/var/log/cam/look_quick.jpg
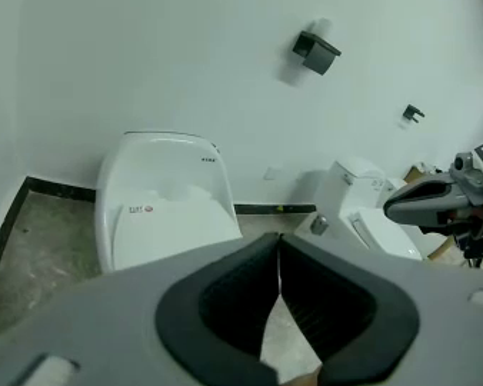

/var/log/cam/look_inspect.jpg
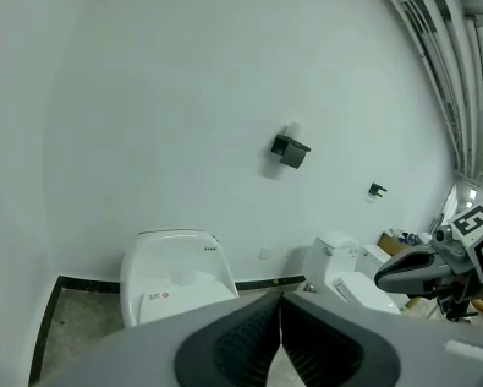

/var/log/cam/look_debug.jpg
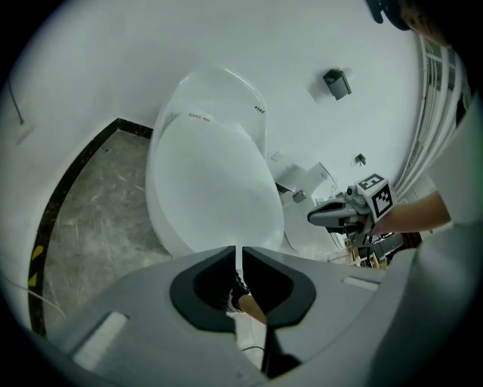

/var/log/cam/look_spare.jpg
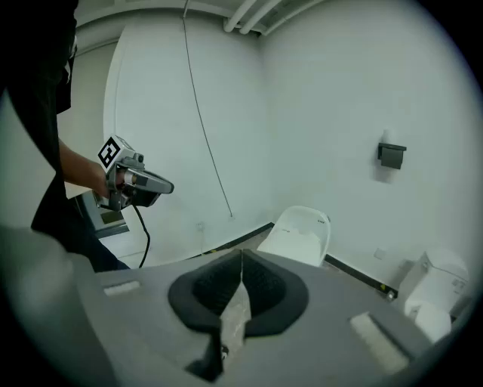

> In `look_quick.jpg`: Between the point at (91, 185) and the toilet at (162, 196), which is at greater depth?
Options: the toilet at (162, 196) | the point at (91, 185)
the point at (91, 185)
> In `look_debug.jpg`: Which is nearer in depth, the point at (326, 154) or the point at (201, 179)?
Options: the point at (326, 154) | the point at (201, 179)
the point at (201, 179)
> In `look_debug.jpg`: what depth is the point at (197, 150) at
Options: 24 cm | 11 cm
24 cm
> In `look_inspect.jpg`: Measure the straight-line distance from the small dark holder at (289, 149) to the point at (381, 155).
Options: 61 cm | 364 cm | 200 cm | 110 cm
110 cm
